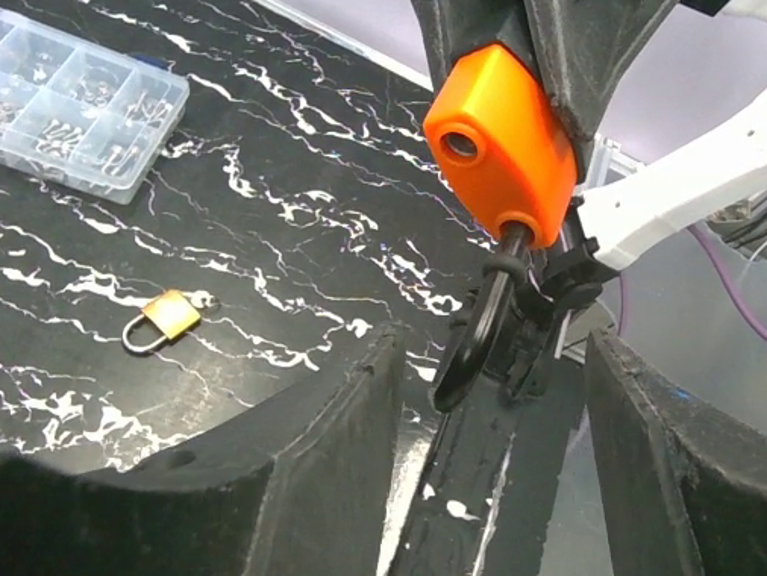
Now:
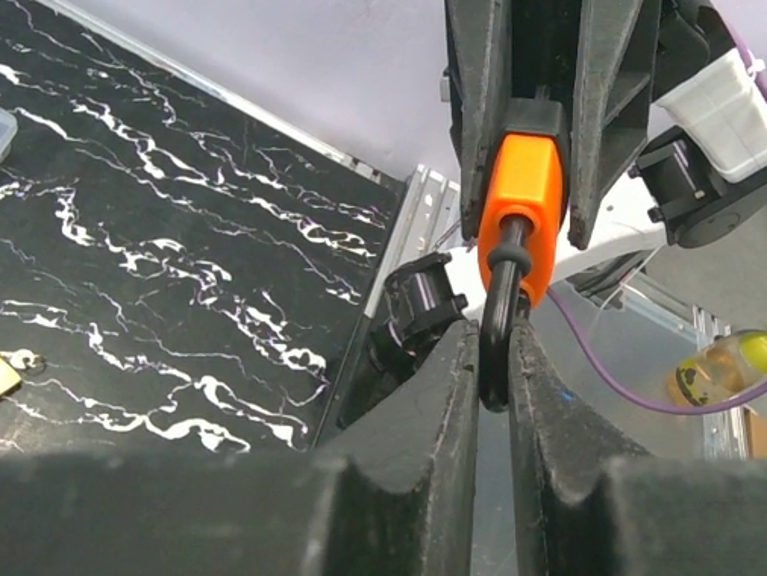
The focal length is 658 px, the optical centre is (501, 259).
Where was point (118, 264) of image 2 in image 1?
[278, 214]
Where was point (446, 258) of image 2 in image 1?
[579, 201]
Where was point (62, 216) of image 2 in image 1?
[229, 170]
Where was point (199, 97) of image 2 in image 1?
[344, 56]
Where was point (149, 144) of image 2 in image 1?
[301, 102]
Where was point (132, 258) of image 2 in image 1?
[289, 209]
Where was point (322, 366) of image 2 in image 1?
[463, 312]
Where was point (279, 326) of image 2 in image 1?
[423, 273]
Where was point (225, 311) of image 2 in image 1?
[372, 258]
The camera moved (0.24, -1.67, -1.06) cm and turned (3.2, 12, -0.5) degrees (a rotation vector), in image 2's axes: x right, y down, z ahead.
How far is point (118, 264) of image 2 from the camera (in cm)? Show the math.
Same point in image 1: (278, 214)
Lens distortion: small
Without the rotation = (278, 214) rotated by (-3.2, -12, 0.5) degrees = (111, 245)
Disparity in y = 245 - 264 = -19 px
Pixels from centre = 245 - 259 = -14 px
Depth = (focal length * move down - pixels from centre * move ahead) / disparity = (658 * (-1.67) - (-14) * (-1.06)) / (-19) = (-1098.86 - 14.84) / (-19) = -1113.7 / (-19) = 58.6 cm
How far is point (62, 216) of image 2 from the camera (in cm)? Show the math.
Same point in image 1: (229, 170)
Lens distortion: small
Without the rotation = (229, 170) rotated by (-3.2, -12, 0.5) degrees = (53, 196)
Disparity in y = 196 - 216 = -20 px
Pixels from centre = 196 - 259 = -63 px
Depth = (focal length * move down - pixels from centre * move ahead) / disparity = (658 * (-1.67) - (-63) * (-1.06)) / (-20) = (-1098.86 - 66.78) / (-20) = -1165.64 / (-20) = 58.3 cm
